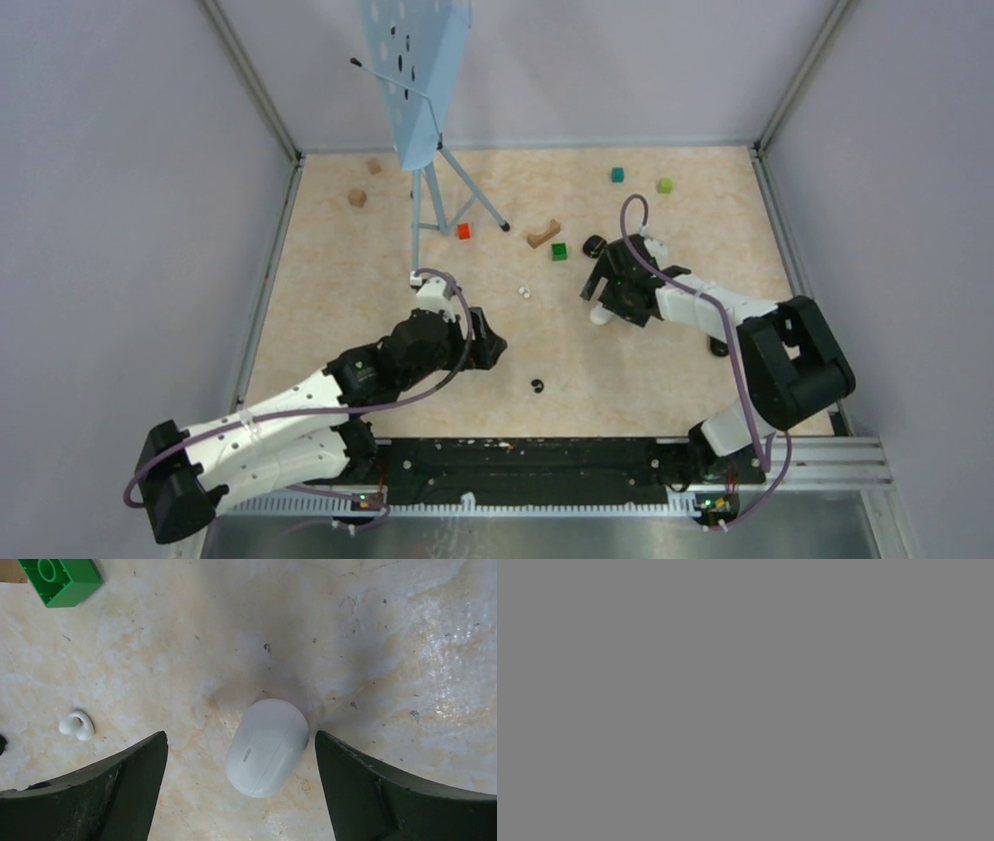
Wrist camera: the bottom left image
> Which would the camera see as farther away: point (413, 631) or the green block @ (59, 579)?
The green block @ (59, 579).
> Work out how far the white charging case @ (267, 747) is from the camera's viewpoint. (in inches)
Around 5.4 inches.
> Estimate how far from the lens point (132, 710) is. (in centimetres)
Around 19.5 centimetres.
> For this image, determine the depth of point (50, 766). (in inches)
Around 10.4 inches.
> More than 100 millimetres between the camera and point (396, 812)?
No.
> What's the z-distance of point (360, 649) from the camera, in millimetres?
Around 128 millimetres.
